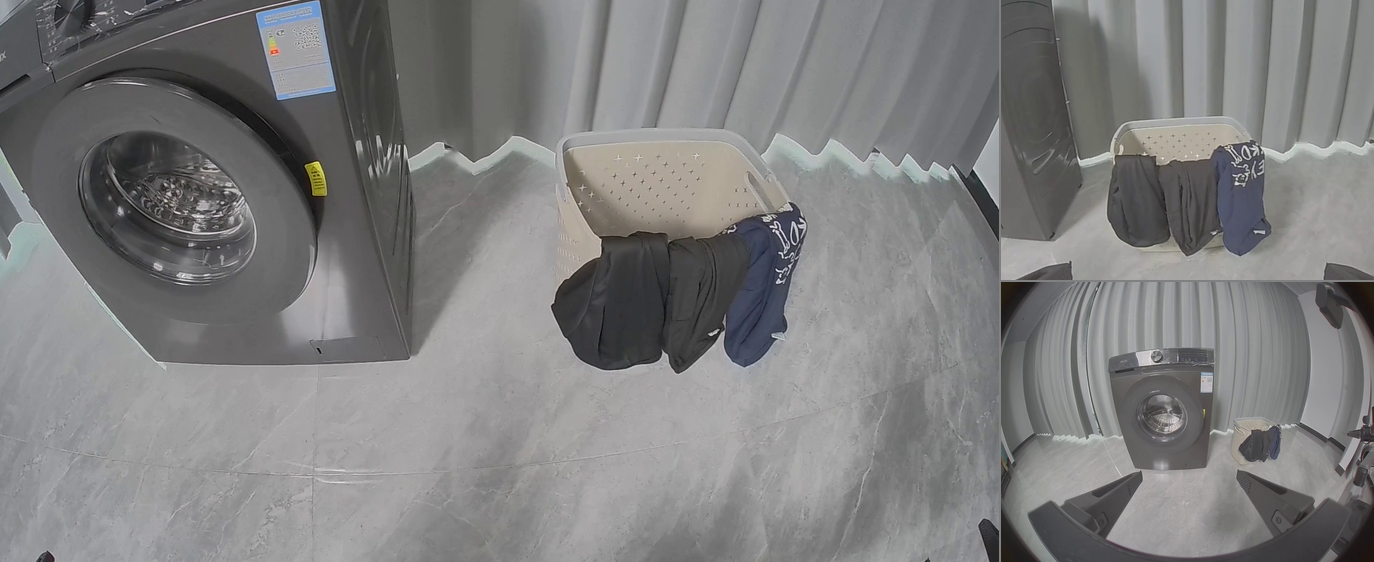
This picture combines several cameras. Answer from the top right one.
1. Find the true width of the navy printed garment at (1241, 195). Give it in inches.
Approx. 4.8 in
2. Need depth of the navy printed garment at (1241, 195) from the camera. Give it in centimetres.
Approx. 64.1 cm
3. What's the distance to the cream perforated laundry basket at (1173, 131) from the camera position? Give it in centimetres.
Approx. 89.2 cm
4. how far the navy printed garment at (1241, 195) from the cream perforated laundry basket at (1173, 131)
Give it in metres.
Approx. 0.346 m
